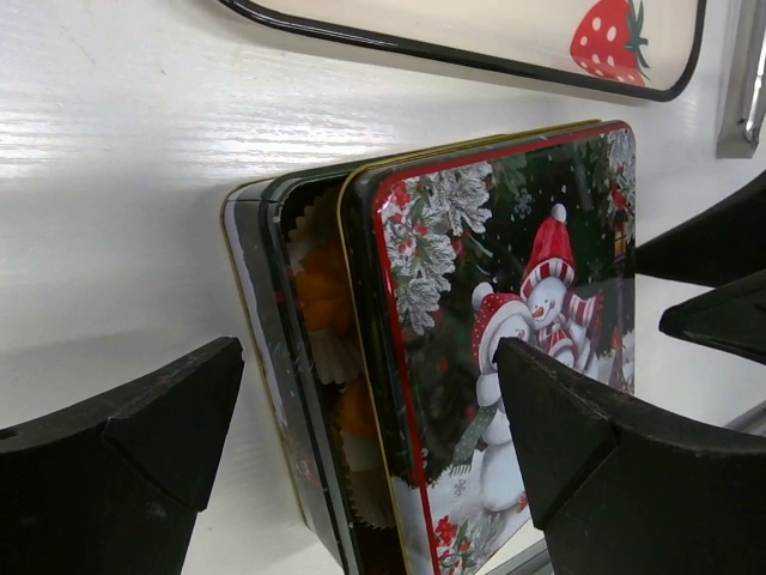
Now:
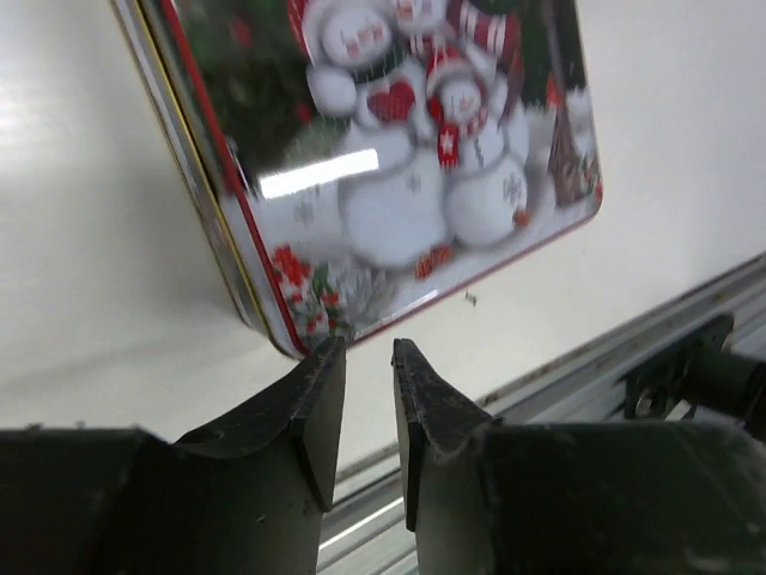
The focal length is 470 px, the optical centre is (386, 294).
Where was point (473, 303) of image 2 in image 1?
hidden
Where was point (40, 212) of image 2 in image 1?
hidden
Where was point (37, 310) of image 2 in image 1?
hidden
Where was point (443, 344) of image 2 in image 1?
hidden
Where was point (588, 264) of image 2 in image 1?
hidden
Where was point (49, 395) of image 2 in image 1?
out of view
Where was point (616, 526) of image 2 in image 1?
on the gripper
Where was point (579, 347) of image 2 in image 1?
hidden
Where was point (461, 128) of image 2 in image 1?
hidden
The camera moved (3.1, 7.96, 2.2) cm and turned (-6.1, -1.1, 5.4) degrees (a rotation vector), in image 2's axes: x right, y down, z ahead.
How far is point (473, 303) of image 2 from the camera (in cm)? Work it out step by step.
In image 1: hidden, so can't triangulate
Depth ≈ 28.9 cm
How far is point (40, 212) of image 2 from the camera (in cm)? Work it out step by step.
In image 1: hidden, so can't triangulate
Depth ≈ 15.9 cm
